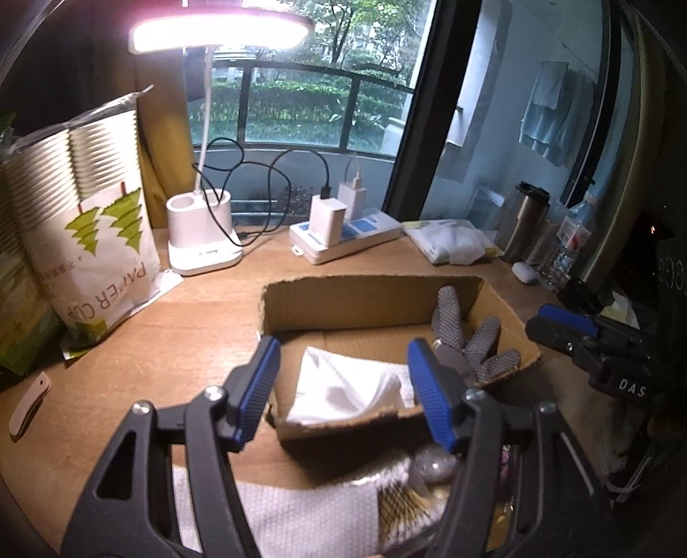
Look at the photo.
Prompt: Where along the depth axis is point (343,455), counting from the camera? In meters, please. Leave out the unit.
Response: 0.179

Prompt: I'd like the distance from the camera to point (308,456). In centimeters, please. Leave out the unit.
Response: 17.3

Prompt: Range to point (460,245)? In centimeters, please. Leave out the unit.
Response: 42.7

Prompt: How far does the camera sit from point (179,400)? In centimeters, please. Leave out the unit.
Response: 17.9

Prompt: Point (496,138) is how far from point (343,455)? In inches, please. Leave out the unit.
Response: 95.6

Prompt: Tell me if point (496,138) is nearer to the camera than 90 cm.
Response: nope

